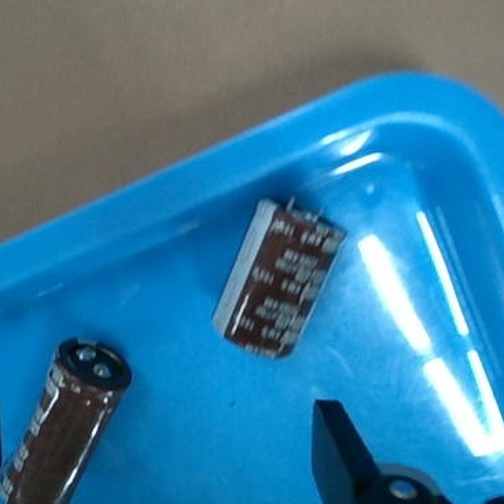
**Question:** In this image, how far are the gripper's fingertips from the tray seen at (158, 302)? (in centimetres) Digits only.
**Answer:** 4.8

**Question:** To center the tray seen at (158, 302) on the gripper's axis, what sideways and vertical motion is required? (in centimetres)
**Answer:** left 0.1, up 3.1

